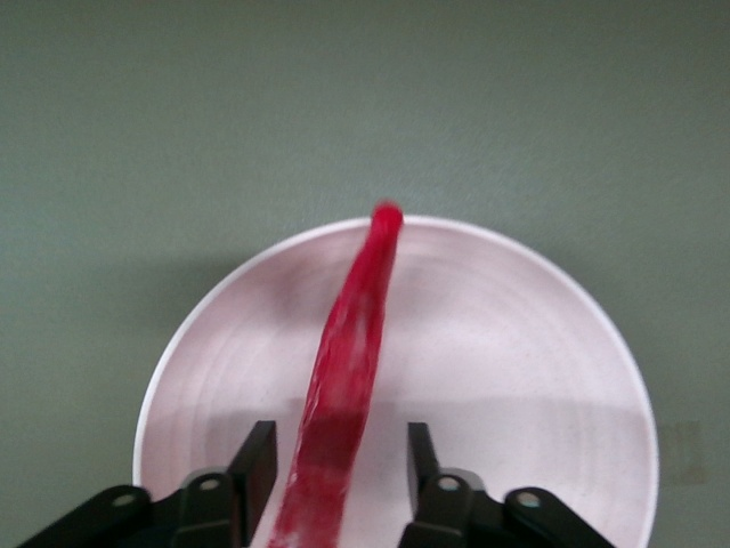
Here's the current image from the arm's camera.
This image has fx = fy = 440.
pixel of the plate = column 514, row 343
